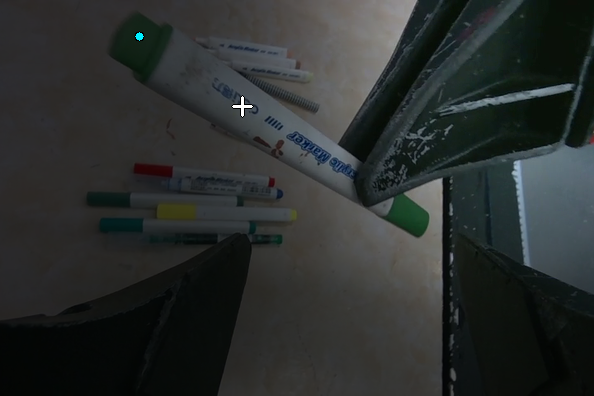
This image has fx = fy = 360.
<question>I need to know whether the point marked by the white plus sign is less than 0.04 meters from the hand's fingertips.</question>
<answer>Nope.</answer>
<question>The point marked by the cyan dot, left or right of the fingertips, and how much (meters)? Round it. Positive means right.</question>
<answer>-0.04</answer>
